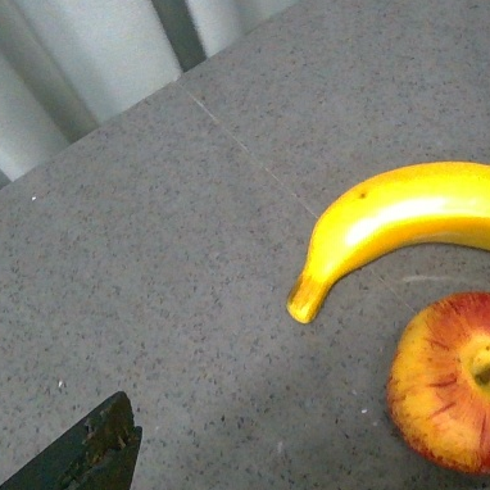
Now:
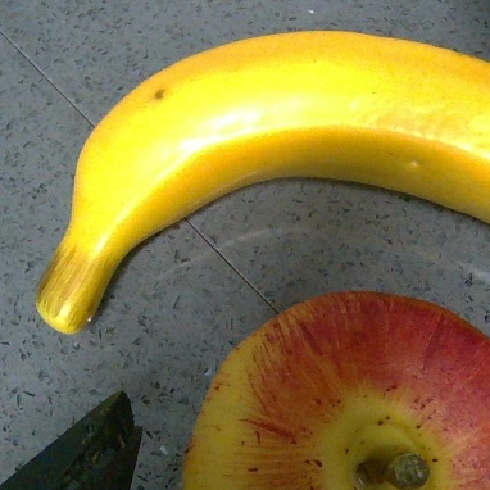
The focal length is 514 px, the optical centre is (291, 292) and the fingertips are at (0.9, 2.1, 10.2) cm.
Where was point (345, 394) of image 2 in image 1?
[471, 332]
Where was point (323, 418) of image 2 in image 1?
[461, 342]
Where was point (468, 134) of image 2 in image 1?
out of view
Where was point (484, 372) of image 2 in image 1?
out of view
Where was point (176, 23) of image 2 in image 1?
[356, 151]
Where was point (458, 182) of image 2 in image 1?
out of view
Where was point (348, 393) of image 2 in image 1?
[472, 332]
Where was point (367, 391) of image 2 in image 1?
[482, 332]
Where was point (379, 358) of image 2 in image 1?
[487, 318]
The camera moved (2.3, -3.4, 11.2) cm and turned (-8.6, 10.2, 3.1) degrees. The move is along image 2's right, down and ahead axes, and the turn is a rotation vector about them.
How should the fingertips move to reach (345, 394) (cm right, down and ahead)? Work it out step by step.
In image 1: (471, 332)
Lens distortion: small
With the camera's turn undone = (471, 332) rotated by (8.6, -10.2, -3.1) degrees = (373, 248)
Shift in y = 248 - 394 = -146 px
Pixels from centre = 248 - 292 = -44 px
Depth = (focal length * move down - pixels from centre * move ahead) / shift = (514 * (-3.4) - (-44) * 11.2) / (-146) = (-1747.6 - (-492.8)) / (-146) = -1254.8 / (-146) = 8.6 cm
Right of the camera = (x - centre x) * depth / focal length = (345 - 291) * 8.6 / 514 = 0.9 cm
Down from the camera = (y - centre y) * depth / focal length = (394 - 292) * 8.6 / 514 = 1.7 cm
From the fingertips = (right, down, depth) - fingertips = (0.9, 1.7, 8.6) - (0.9, 2.1, 10.2) = (0.0, -0.4, -1.6) cm
Between the fingers? maybe
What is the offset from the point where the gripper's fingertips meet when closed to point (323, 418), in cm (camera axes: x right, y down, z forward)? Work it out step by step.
In image 1: (461, 342)
Lens distortion: small
With the camera's turn undone = (461, 342) rotated by (8.6, -10.2, -3.1) degrees = (364, 258)
Shift in y = 258 - 418 = -160 px
Pixels from centre = 258 - 292 = -34 px
Depth = (focal length * move down - pixels from centre * move ahead) / shift = (514 * (-3.4) - (-34) * 11.2) / (-160) = (-1747.6 - (-380.8)) / (-160) = -1366.8 / (-160) = 8.5 cm
Right of the camera = (x - centre x) * depth / focal length = (323 - 291) * 8.5 / 514 = 0.5 cm
Down from the camera = (y - centre y) * depth / focal length = (418 - 292) * 8.5 / 514 = 2.1 cm
From the fingertips = (right, down, depth) - fingertips = (0.5, 2.1, 8.5) - (0.9, 2.1, 10.2) = (-0.4, 0.0, -1.7) cm
Between the fingers? yes
